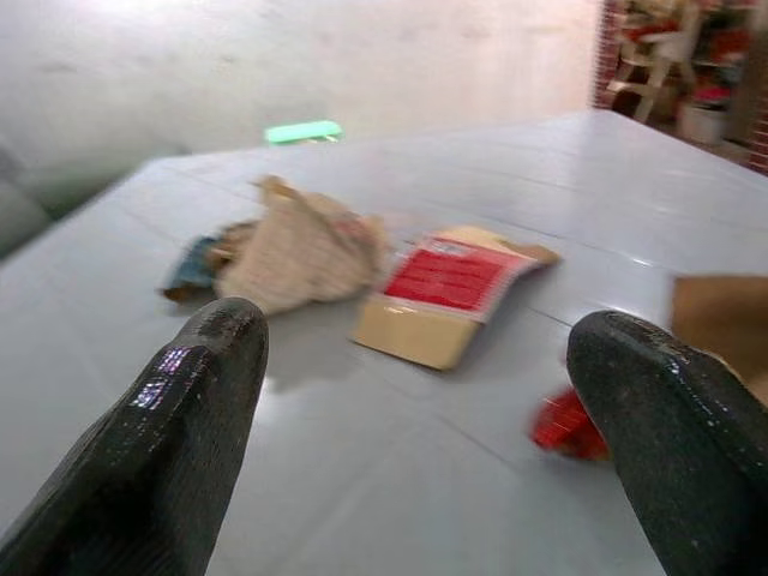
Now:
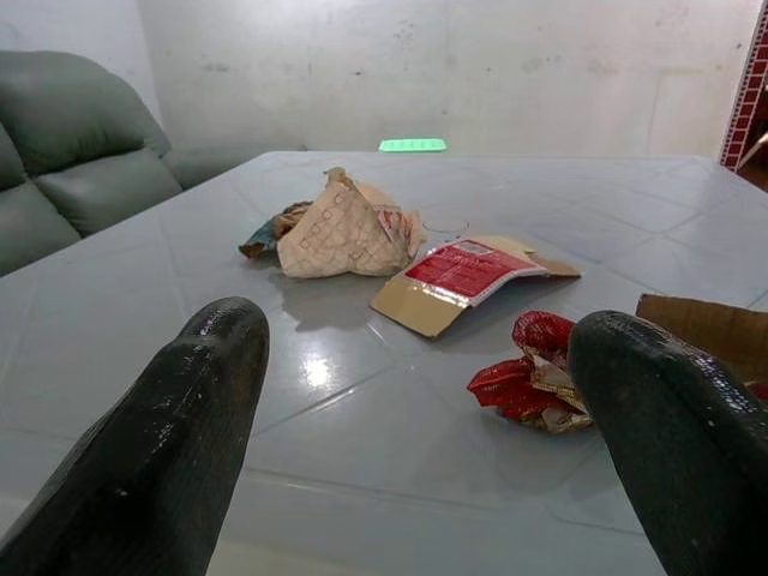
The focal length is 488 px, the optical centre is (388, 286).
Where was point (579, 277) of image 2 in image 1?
[562, 261]
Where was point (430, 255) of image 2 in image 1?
[403, 264]
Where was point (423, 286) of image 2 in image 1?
[411, 305]
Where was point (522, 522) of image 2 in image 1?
out of view
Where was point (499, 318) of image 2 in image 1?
[504, 327]
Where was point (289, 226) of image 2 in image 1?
[228, 259]
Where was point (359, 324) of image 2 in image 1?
[349, 368]
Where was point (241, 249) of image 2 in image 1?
[166, 292]
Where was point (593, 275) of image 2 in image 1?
[571, 255]
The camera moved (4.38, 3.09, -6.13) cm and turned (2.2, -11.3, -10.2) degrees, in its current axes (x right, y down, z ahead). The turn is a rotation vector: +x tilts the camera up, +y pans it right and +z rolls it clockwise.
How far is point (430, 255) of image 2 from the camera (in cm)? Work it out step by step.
Match in image 1: (403, 264)
Lens distortion: small
Corrected for the turn = (403, 264) rotated by (-2.2, 11.3, 10.2) degrees = (503, 294)
Disparity in x = 503 - 430 = 73 px
Pixels from centre = 503 - 388 = 115 px
Depth = (focal length * move right - pixels from centre * move ahead) / disparity = (488 * 4.38 - 115 * (-6.13)) / 73 = (2137.44 - (-704.95)) / 73 = 2842.39 / 73 = 38.9 cm
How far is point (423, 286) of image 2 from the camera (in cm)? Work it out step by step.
Match in image 1: (411, 305)
Lens distortion: small
Corrected for the turn = (411, 305) rotated by (-2.2, 11.3, 10.2) degrees = (504, 337)
Disparity in x = 504 - 423 = 81 px
Pixels from centre = 504 - 388 = 116 px
Depth = (focal length * move right - pixels from centre * move ahead) / disparity = (488 * 4.38 - 116 * (-6.13)) / 81 = (2137.44 - (-711.08)) / 81 = 2848.52 / 81 = 35.2 cm
